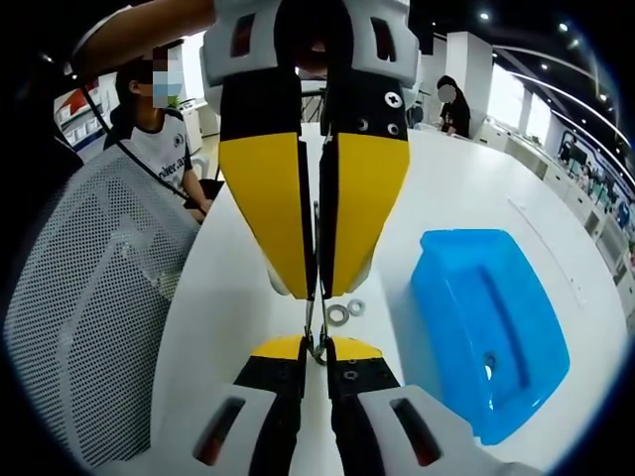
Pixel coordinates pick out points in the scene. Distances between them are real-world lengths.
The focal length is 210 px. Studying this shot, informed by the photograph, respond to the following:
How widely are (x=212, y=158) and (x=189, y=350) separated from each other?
9.525 ft

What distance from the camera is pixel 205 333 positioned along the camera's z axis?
14.2 centimetres

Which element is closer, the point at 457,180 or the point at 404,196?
the point at 404,196

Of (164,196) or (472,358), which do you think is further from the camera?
(164,196)

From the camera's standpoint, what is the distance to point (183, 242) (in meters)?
0.215

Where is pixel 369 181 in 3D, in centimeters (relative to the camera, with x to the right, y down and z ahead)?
(1.2, -1.5, 5.0)

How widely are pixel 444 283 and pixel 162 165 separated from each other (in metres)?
0.803

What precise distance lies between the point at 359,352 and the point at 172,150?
81.8 cm

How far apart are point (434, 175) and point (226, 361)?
0.428 metres

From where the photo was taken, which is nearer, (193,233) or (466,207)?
(193,233)

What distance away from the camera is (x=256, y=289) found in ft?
0.579

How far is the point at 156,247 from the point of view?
0.179 m

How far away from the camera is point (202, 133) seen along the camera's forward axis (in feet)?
10.377

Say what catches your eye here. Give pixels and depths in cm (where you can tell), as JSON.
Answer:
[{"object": "small metal washers", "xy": [337, 314], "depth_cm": 16.0}, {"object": "thin metal tweezers", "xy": [311, 319]}]

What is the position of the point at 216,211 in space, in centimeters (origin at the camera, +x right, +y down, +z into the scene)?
(-14.1, -4.0, 26.1)

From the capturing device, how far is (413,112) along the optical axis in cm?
184.0

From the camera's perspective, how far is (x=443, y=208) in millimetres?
268

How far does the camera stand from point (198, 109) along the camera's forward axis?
9.137 ft
